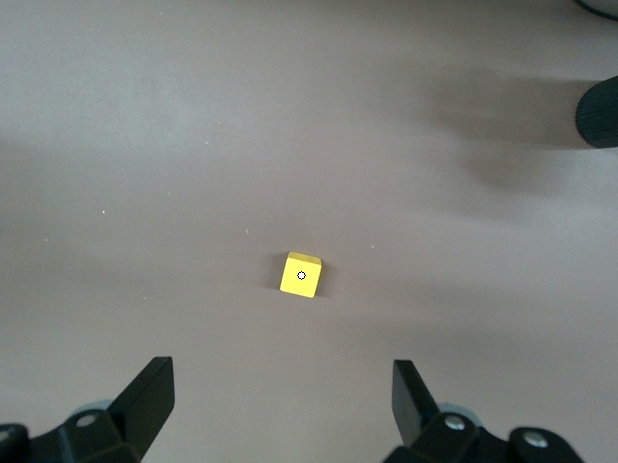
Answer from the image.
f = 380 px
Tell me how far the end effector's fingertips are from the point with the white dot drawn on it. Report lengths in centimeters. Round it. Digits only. 37
